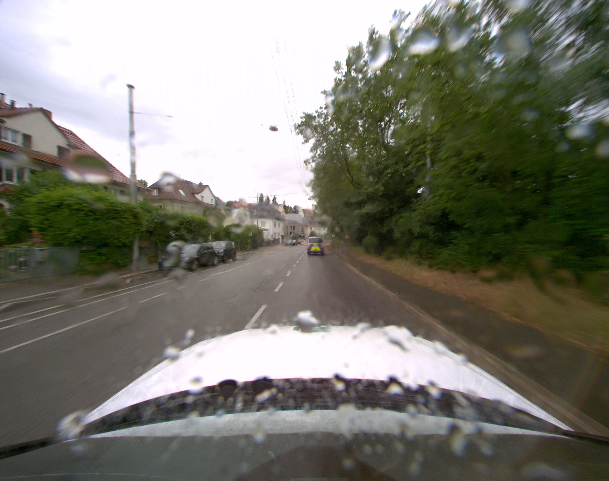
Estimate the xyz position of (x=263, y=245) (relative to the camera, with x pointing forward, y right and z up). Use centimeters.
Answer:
(4546, -895, -130)

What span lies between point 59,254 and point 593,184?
55.8 ft

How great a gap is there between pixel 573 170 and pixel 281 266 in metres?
12.0

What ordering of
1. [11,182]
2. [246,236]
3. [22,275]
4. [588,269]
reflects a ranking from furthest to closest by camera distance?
[246,236] > [11,182] > [22,275] > [588,269]

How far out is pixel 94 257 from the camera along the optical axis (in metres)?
10.4

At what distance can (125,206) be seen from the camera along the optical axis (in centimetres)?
1158

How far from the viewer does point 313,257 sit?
20.0 metres

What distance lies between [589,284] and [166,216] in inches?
745

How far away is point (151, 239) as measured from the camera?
47.8 feet

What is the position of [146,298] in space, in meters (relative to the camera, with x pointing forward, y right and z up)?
(6.30, -4.48, -1.61)

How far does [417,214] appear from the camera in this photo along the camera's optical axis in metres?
9.64

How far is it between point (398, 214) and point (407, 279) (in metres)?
5.84

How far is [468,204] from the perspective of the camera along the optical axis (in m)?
7.46

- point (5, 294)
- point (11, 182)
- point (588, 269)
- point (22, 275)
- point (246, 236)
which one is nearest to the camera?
point (588, 269)

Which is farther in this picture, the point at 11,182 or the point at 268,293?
the point at 11,182

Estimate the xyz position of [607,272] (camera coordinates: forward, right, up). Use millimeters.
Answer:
(4206, 5510, -604)

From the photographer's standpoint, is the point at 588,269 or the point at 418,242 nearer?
the point at 588,269

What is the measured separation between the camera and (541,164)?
5.14 metres

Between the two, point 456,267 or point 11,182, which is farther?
point 11,182

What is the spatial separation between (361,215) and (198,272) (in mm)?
9196

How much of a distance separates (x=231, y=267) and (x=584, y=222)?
44.4 feet

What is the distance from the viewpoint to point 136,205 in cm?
1224

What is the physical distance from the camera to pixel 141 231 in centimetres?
1273
